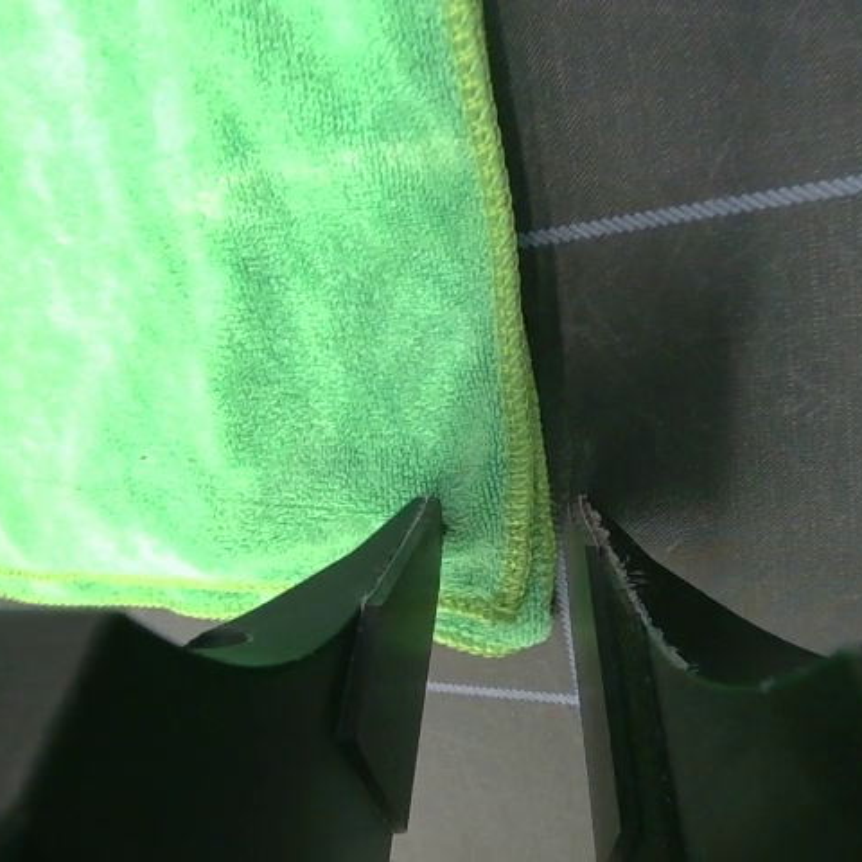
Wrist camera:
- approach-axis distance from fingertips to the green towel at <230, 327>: 33 mm
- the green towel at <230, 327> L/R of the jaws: Left
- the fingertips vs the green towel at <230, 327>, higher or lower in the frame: Lower
